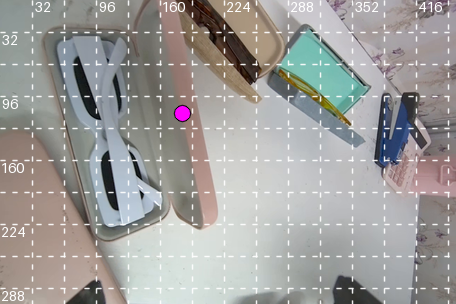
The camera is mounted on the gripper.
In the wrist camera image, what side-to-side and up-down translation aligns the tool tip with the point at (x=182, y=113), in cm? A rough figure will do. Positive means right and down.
-3, -4
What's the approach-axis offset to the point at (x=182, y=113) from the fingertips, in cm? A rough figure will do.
10
